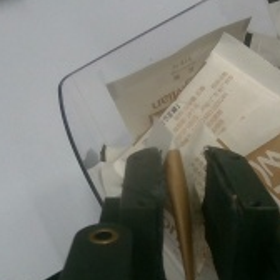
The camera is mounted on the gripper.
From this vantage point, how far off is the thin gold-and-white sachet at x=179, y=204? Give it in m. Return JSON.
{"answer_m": 0.085}
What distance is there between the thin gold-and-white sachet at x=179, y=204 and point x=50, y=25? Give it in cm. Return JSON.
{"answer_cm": 21.8}
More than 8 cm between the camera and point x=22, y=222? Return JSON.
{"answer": true}
